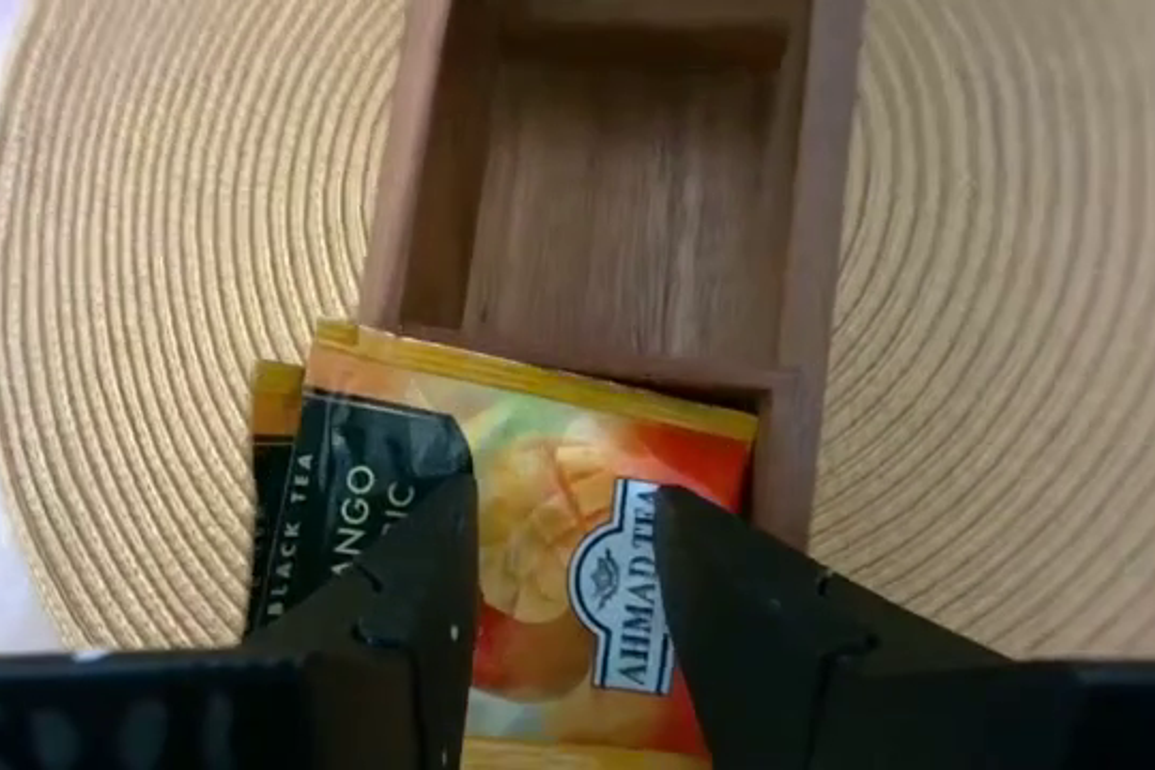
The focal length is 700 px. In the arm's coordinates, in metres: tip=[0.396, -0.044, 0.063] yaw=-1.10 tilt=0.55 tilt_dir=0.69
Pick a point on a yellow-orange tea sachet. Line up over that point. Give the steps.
Yellow-orange tea sachet: at (529, 503)
Where the gripper would land: (577, 513)
Error right in the image ≈ -0.007 m
Error up in the image ≈ 0.001 m
Image right, in the arm's axes = (cos(yaw), sin(yaw)) = (cos(-1.10), sin(-1.10)) = (0.454, -0.891)
Image up, in the arm's axes = (-sin(yaw), cos(yaw)) = (0.891, 0.454)
Move = error right × image right + error up × image up = -0.007 × (0.454, -0.891) + 0.001 × (0.891, 0.454) = (-0.002, 0.007) m
Goal = tip + move = (0.396, -0.044) + (-0.002, 0.007) = (0.394, -0.037) m
Length of the move = √((-0.002)² + 0.007²) = 0.007 m
Already lined up (within 0.02 m)? 0.007 < 0.02, so yes
